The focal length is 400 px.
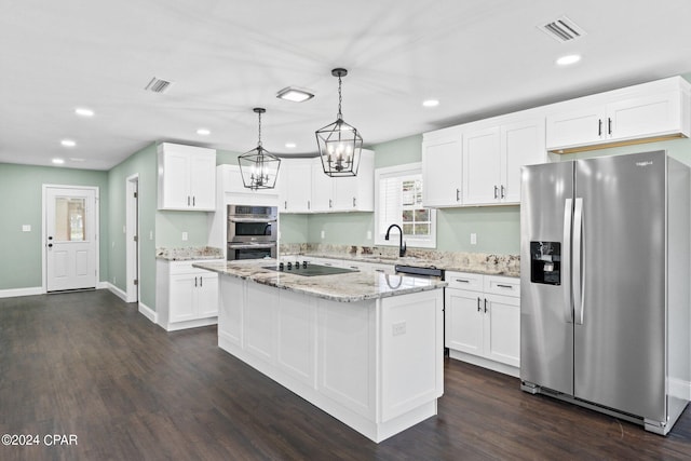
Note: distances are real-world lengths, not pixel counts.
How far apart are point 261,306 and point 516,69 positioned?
2.88m

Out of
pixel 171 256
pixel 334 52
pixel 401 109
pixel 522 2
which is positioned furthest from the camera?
pixel 171 256

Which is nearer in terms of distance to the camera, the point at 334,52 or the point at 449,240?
the point at 334,52

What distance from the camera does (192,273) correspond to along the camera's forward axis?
5.39 m

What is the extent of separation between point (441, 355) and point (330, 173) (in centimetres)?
155

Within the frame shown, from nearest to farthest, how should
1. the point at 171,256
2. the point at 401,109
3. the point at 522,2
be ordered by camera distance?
the point at 522,2 < the point at 401,109 < the point at 171,256

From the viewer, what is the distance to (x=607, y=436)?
8.61 ft

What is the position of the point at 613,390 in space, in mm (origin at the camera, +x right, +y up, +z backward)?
(1874, -1116, -2820)

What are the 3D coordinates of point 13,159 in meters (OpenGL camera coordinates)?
(-5.78, 1.24, -7.03)

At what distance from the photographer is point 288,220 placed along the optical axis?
707cm

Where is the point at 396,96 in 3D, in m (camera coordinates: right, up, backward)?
(0.48, 1.25, -3.77)

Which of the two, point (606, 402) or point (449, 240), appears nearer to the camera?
point (606, 402)

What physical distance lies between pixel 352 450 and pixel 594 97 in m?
3.30

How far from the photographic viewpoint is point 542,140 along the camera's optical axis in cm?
371

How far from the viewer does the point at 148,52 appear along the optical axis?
9.17 ft

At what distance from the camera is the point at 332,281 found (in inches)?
118

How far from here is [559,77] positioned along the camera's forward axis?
10.6ft

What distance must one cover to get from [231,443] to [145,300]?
168 inches

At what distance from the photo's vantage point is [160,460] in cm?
237

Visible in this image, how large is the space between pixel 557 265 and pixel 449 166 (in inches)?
67.9

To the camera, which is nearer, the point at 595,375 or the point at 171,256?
the point at 595,375

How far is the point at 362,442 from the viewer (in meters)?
2.54

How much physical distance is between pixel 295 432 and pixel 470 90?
308 cm
